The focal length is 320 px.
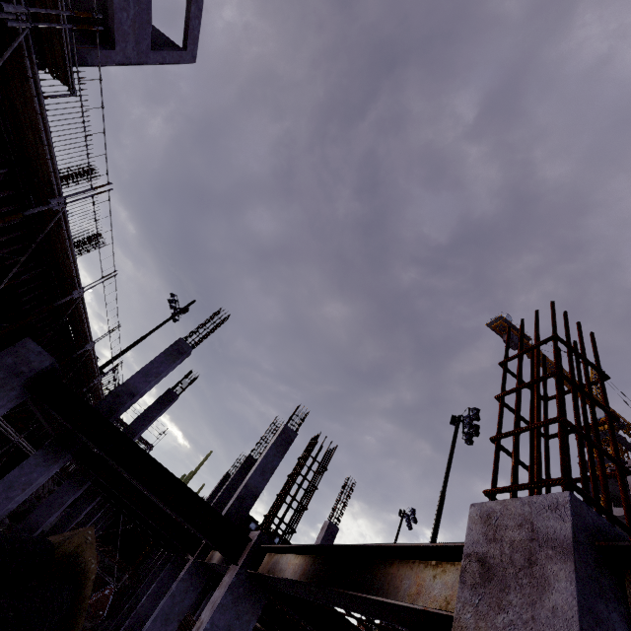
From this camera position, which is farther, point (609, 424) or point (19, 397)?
point (19, 397)

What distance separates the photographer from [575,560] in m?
1.28

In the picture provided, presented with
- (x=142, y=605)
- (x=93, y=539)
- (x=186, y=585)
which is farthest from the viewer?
(x=142, y=605)

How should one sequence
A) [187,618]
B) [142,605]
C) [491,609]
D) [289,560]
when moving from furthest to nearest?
[187,618] > [142,605] > [289,560] > [491,609]

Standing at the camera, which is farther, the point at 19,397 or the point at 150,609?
the point at 150,609

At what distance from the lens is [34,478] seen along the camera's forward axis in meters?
7.98

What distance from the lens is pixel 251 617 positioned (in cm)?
453

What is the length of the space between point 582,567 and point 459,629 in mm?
636

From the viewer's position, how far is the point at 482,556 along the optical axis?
163 centimetres

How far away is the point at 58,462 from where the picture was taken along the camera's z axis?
837 cm

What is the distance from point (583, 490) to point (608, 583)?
0.39 metres

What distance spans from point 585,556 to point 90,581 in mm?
11678

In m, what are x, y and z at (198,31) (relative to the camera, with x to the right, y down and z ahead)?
(-5.87, -14.29, 15.85)

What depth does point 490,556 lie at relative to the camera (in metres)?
1.59

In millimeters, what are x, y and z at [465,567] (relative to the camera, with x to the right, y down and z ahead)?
(794, 1330, 1666)

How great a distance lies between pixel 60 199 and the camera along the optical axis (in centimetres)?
825

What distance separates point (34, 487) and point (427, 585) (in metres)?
10.3

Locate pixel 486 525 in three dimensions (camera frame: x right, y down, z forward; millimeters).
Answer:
(941, 1152, 1735)

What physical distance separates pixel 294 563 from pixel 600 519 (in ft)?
12.2

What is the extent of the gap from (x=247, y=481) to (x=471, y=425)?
54.0 ft

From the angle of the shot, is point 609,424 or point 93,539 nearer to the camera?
point 609,424

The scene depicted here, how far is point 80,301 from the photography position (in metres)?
11.6

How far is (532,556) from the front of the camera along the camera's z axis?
4.68 ft
